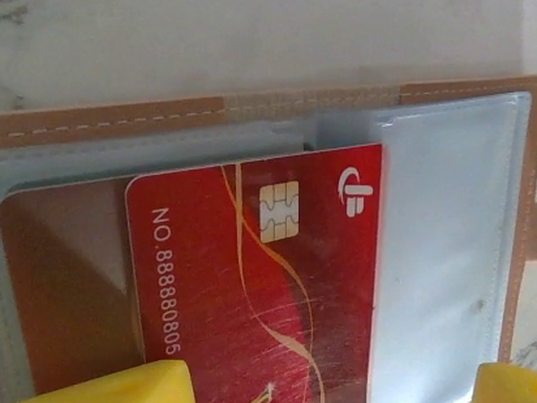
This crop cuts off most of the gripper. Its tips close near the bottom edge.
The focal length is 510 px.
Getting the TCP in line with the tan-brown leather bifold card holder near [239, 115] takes 0.7 inches left and 1.7 inches up.
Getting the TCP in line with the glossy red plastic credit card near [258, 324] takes 0.6 inches left and 0.3 inches up.
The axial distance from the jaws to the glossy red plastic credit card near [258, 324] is 0.3 inches.
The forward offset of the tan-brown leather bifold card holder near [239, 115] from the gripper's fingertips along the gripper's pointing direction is 1.1 inches.
